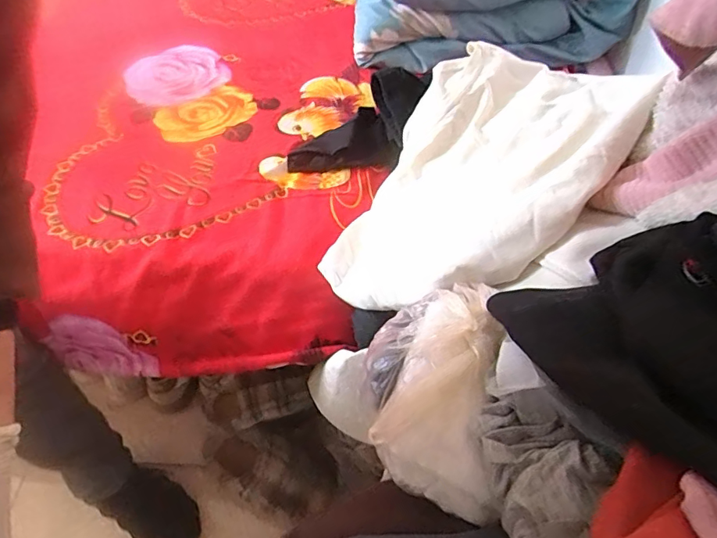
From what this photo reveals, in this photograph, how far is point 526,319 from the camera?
14.22 inches

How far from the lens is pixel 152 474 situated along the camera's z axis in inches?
34.01

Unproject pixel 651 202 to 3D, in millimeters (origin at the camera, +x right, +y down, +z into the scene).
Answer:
(264, -60, 458)

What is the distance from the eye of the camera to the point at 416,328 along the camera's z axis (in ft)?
1.337

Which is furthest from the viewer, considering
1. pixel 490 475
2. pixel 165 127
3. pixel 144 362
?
pixel 165 127

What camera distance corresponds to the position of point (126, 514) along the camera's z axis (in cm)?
81.5

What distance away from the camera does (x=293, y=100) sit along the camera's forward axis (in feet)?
2.735

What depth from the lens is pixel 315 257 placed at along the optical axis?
62.8 cm

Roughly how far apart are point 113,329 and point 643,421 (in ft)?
1.906

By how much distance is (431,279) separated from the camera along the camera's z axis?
520 mm

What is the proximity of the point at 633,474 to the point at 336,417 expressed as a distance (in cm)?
42.9

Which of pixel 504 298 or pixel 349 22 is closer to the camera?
pixel 504 298

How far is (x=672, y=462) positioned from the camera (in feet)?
0.732

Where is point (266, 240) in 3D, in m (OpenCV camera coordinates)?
(-0.117, -0.036, 0.645)

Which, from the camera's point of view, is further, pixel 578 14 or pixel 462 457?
pixel 578 14

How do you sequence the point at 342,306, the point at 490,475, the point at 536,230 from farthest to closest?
the point at 342,306 → the point at 536,230 → the point at 490,475

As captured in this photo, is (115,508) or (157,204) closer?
(157,204)

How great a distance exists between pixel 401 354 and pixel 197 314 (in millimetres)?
330

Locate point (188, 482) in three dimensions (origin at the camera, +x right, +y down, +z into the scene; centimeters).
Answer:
(-29.0, 36.4, 86.6)

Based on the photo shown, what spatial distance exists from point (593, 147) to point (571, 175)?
4.3 centimetres

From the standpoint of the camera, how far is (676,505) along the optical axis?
0.204 m

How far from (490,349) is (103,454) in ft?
2.121

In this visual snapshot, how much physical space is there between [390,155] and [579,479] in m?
0.501
